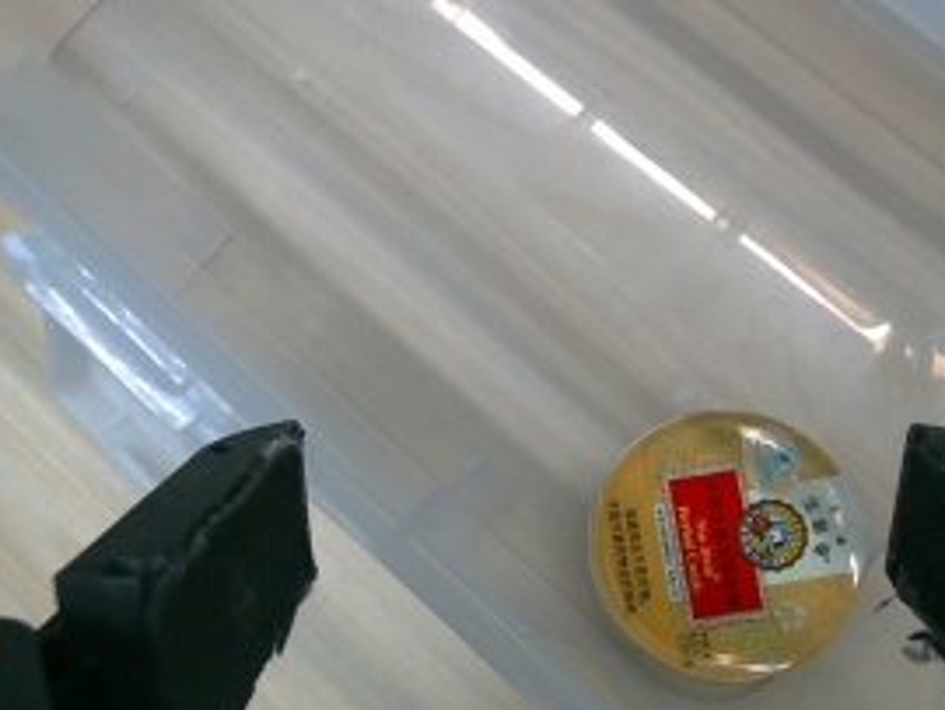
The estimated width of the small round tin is 6.8 cm.
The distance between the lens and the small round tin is 19.3 cm.
